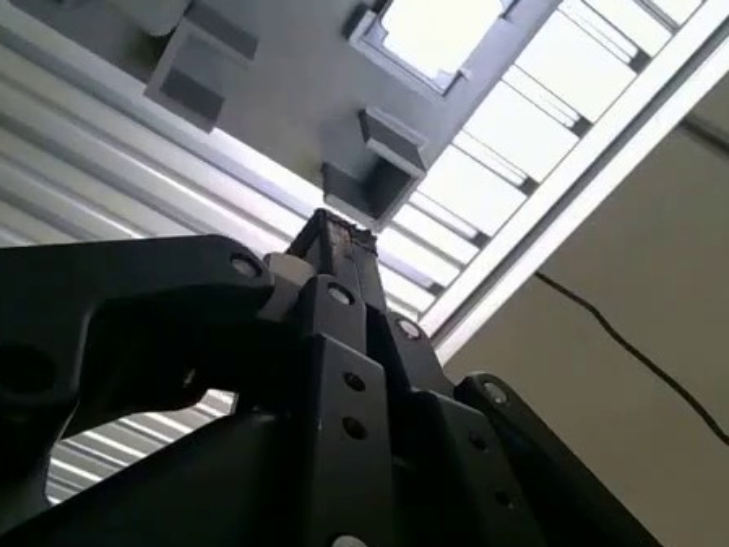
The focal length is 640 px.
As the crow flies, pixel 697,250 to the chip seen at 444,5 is 50 inches.
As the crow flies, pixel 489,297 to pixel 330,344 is 12 inches.
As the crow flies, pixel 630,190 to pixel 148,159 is 45 inches.
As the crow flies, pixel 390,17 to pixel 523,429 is 9 inches.
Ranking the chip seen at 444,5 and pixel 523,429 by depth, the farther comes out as the chip seen at 444,5.
